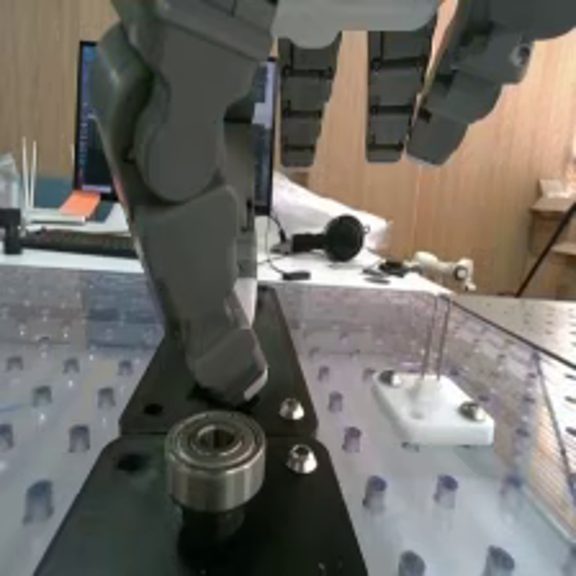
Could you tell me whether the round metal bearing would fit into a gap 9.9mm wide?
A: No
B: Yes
A: No
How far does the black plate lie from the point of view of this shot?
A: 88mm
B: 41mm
A: 88mm
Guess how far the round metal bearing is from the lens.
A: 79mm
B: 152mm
A: 79mm
